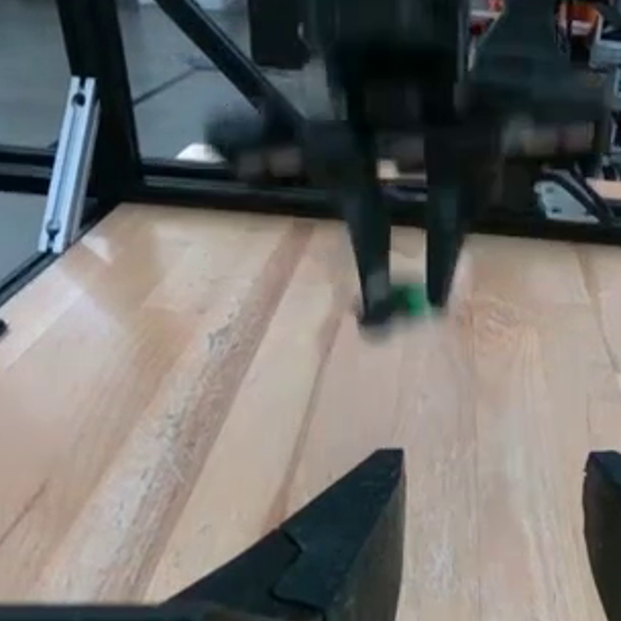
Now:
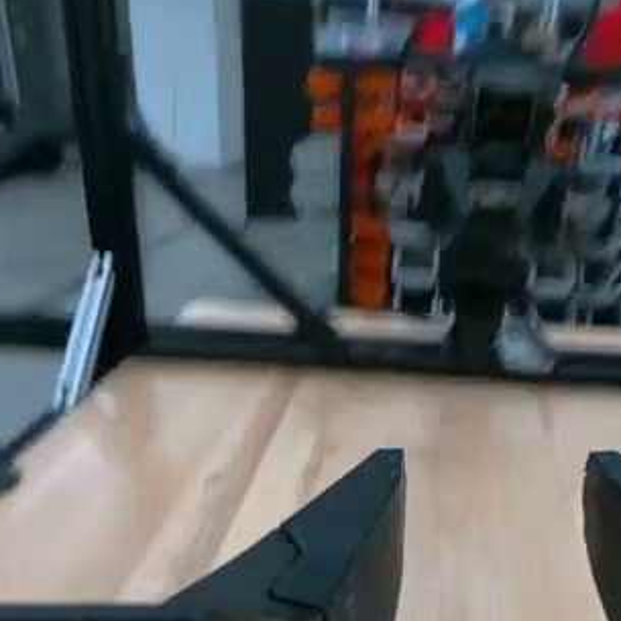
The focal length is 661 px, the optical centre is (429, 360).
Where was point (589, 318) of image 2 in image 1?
[618, 175]
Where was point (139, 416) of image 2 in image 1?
[136, 263]
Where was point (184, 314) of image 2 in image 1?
[183, 154]
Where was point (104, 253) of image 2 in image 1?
[86, 80]
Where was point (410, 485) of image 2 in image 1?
[440, 346]
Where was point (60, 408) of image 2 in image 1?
[46, 251]
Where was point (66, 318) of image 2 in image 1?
[47, 153]
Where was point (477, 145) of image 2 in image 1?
out of view
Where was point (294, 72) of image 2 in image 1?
out of view
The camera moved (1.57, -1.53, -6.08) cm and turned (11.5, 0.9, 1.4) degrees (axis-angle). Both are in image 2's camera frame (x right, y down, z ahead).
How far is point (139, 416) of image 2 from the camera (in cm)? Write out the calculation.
In image 1: (136, 263)
Lens distortion: small
With the camera's turn undone = (136, 263) rotated by (-11.5, -0.9, -1.4) degrees = (125, 403)
Parallax in x = 125 - 139 = -14 px
Pixels from centre = 125 - 429 = -304 px
Depth = (focal length * move right - pixels from centre * move ahead) / parallax = (661 * 1.57 - (-304) * (-6.08)) / (-14) = (1037.77 - 1848.32) / (-14) = -810.55 / (-14) = 57.9 cm
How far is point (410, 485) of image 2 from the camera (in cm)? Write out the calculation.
In image 1: (440, 346)
Lens distortion: small
With the camera's turn undone = (440, 346) rotated by (-11.5, -0.9, -1.4) degrees = (431, 480)
Parallax in x = 431 - 410 = 21 px
Pixels from centre = 431 - 429 = 2 px
Depth = (focal length * move right - pixels from centre * move ahead) / parallax = (661 * 1.57 - 2 * (-6.08)) / 21 = (1037.77 - (-12.16)) / 21 = 1049.93 / 21 = 50.0 cm
